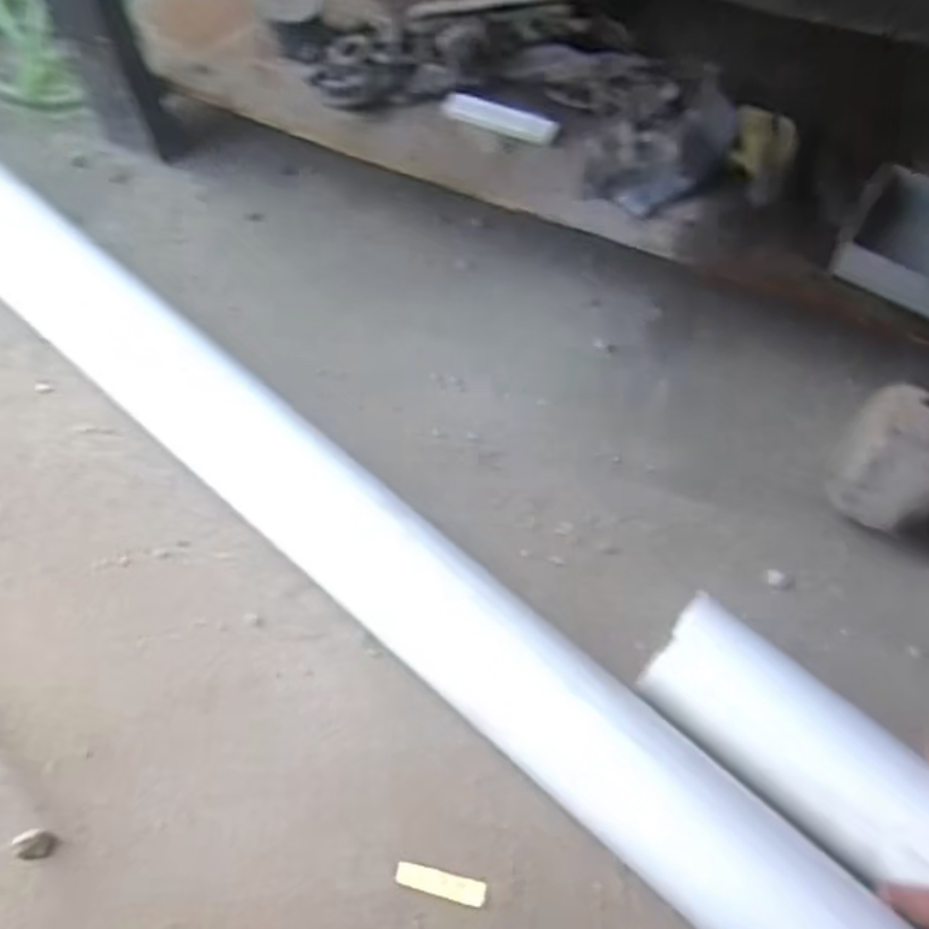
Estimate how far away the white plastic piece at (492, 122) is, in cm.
82.0
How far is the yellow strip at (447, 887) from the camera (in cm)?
61.4
